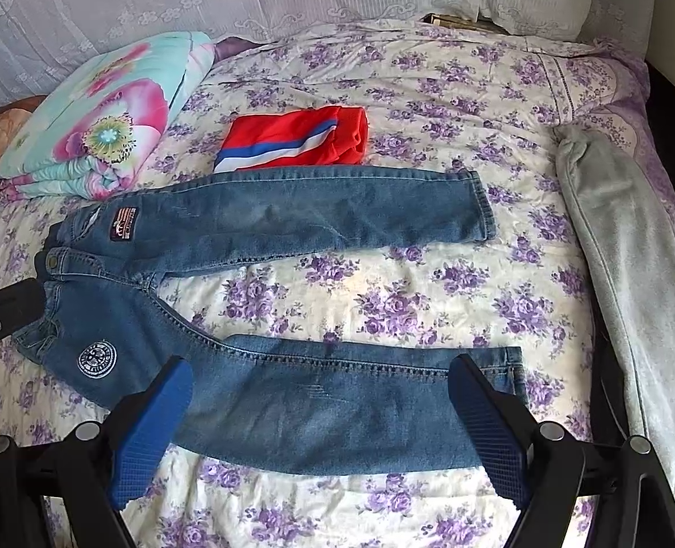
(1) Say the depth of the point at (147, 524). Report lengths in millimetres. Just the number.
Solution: 245
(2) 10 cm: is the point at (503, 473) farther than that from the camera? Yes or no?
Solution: No.
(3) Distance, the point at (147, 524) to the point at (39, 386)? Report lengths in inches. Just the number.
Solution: 8.9
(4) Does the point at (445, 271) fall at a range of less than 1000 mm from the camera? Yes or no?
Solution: Yes.
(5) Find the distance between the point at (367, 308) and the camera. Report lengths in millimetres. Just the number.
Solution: 373
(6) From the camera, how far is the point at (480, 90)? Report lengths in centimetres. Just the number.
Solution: 52.3
